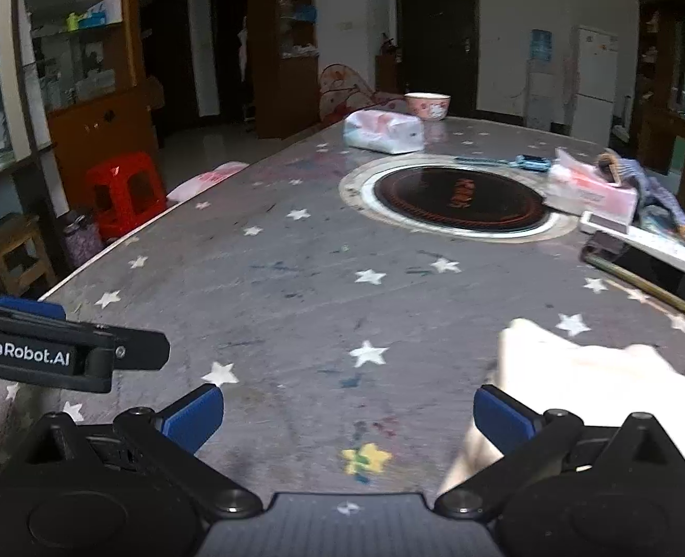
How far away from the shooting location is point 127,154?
187.0cm

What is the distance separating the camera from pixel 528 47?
3589 mm

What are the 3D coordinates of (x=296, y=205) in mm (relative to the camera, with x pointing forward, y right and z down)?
(450, -54, -86)

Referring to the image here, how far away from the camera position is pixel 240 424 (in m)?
0.196

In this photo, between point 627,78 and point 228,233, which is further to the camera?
point 627,78

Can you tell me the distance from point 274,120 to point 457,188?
348.2cm

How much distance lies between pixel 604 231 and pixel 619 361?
0.232 metres

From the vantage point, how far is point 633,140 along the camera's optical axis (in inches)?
123.11

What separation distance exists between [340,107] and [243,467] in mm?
3921

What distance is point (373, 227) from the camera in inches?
15.48

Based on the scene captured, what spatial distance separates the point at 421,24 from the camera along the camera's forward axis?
390.0 centimetres

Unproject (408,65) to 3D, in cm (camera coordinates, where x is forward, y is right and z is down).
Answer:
(418.0, 79.7, -260.8)

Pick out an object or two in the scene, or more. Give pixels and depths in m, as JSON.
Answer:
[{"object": "cream folded garment", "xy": [609, 392], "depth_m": 0.172}, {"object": "tissue pack", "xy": [383, 132], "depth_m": 0.610}, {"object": "grey star-patterned table", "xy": [296, 308], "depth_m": 0.281}, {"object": "round black hotplate", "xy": [458, 199], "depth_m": 0.465}, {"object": "phone", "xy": [656, 277], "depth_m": 0.284}]

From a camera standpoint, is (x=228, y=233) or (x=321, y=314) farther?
(x=228, y=233)

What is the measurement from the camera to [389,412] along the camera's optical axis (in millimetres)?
201

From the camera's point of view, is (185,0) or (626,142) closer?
(626,142)

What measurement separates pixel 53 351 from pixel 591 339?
30.6 cm

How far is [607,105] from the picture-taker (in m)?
3.215
